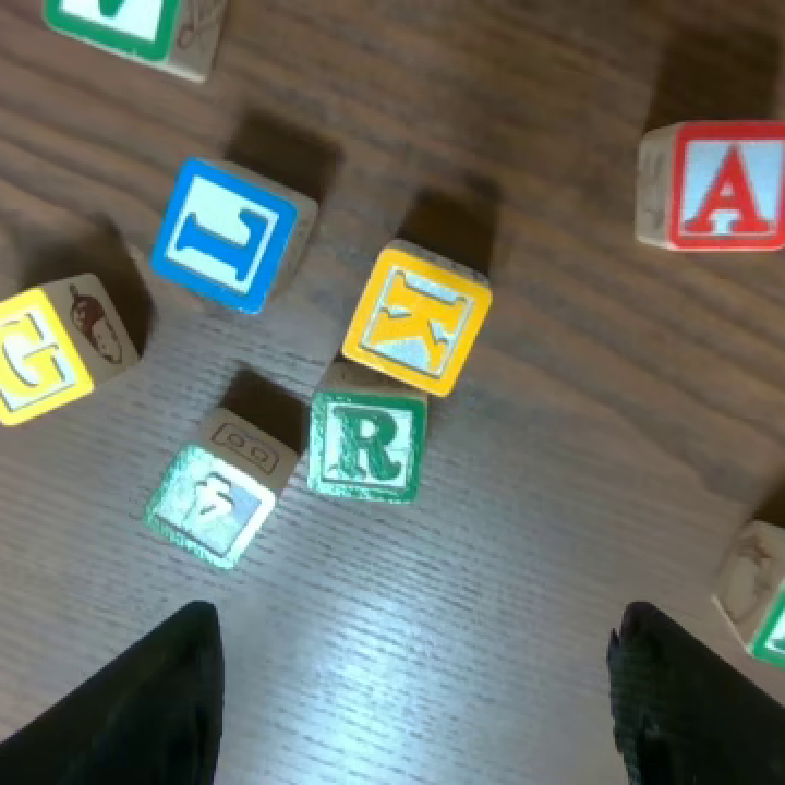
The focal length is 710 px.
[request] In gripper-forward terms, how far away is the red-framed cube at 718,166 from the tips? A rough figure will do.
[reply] ~10 centimeters
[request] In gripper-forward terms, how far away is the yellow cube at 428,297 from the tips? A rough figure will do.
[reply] ~10 centimeters
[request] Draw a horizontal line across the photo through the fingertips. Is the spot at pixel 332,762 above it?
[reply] no
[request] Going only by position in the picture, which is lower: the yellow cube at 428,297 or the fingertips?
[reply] the fingertips
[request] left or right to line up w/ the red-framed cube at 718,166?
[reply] right
